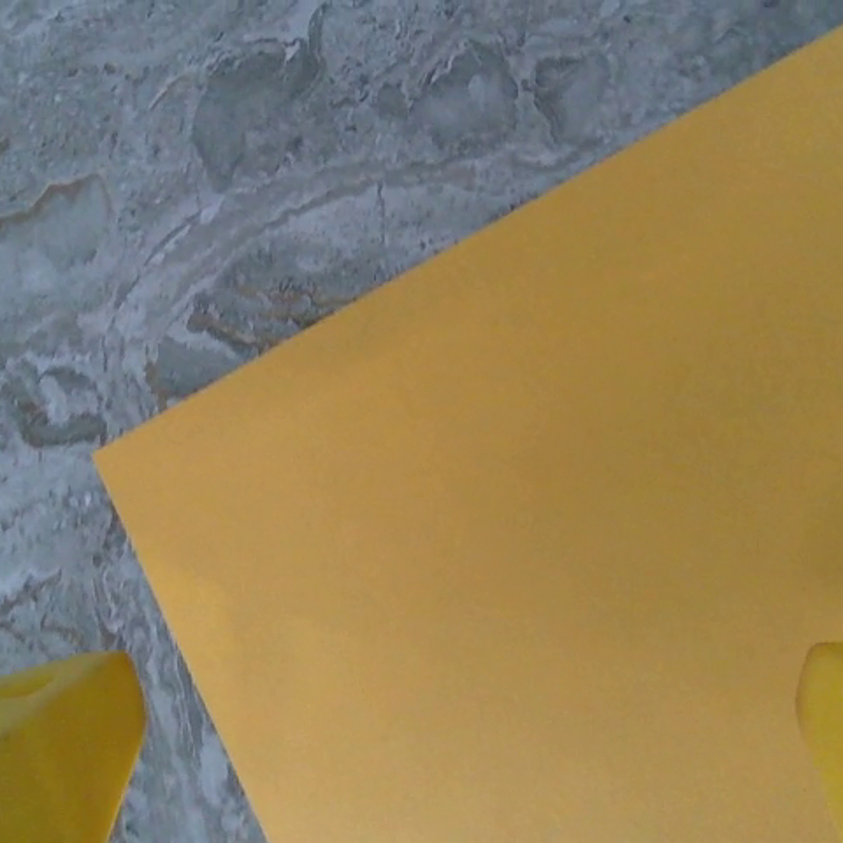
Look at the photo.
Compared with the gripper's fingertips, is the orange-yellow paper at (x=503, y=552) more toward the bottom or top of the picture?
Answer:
Top.
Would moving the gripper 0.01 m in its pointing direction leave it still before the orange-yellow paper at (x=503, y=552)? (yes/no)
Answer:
Yes.
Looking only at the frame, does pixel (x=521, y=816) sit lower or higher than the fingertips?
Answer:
Lower.
